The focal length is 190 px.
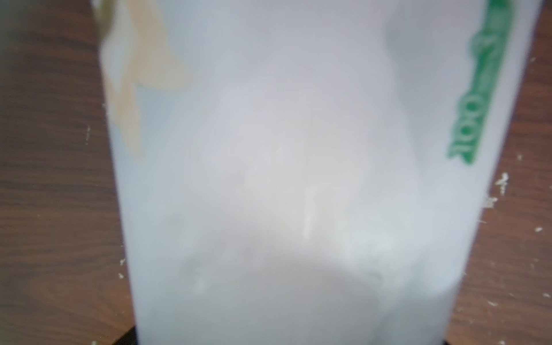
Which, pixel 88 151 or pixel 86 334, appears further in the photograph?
pixel 86 334

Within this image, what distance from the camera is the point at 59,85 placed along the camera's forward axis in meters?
0.087

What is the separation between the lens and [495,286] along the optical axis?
103mm

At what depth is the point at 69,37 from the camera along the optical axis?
0.274ft

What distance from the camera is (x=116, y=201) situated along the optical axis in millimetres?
97

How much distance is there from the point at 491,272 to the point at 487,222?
0.027m

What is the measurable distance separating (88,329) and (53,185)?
81 millimetres

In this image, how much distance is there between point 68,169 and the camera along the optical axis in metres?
0.094

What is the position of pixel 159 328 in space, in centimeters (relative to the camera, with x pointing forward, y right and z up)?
(6.9, -4.2, -4.7)

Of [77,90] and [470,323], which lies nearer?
[77,90]

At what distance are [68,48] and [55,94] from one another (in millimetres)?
20

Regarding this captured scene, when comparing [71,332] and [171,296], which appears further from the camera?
[71,332]

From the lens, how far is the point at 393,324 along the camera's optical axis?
70 mm

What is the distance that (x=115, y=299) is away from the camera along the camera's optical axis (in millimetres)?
108

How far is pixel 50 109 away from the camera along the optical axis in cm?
8.9

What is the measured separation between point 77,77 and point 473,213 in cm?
19.7

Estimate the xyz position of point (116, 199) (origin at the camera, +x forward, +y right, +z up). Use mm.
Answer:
(97, -80, -6)
